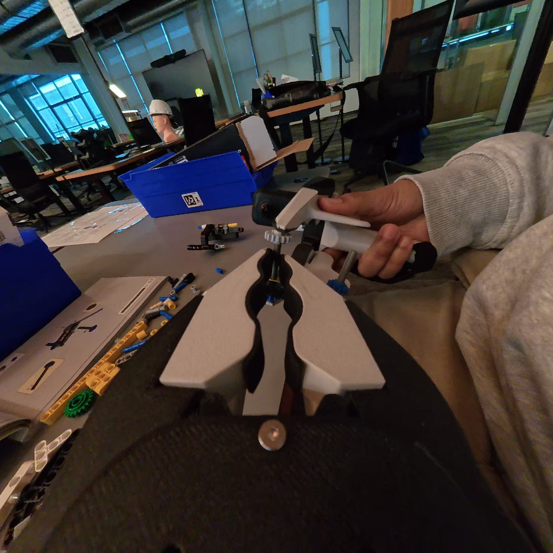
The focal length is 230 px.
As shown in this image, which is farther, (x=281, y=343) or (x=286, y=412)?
(x=281, y=343)

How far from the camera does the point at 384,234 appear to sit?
19.7 cm

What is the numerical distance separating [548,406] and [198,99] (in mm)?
2765

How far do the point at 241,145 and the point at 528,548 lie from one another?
20.62 inches

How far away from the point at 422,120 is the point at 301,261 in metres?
2.135

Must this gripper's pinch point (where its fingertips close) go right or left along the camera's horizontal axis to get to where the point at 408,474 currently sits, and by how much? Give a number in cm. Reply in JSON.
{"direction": "right", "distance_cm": 2.5}

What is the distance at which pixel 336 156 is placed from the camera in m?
3.100

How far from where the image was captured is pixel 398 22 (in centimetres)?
168.2

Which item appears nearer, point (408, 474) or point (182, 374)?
point (408, 474)

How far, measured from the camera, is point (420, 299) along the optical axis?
23.1cm

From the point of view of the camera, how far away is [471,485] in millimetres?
46

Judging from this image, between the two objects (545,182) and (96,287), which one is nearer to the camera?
(545,182)

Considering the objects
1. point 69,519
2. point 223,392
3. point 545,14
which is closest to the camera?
point 69,519

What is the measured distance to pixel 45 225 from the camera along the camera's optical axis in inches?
126.70

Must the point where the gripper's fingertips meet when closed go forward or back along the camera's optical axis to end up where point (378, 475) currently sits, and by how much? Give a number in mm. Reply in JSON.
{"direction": "back", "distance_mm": 108}

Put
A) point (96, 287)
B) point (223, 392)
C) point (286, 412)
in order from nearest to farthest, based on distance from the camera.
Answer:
point (223, 392) → point (286, 412) → point (96, 287)

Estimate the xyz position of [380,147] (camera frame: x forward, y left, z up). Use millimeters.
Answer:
(1847, -829, 1024)

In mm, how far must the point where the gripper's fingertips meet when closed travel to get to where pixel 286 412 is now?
107

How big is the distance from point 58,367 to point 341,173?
2.706 meters

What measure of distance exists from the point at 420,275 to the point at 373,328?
229 millimetres

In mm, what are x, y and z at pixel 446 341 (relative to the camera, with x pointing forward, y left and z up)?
(187, -137, -52)

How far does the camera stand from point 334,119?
14.870ft

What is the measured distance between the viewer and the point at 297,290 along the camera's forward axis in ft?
0.328

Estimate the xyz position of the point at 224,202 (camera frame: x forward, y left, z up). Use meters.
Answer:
(0.485, 0.108, 0.154)

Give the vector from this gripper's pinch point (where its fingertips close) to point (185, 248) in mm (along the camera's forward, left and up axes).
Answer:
(235, 152, 32)

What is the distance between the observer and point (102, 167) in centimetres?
197.0

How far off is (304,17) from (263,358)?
7099mm
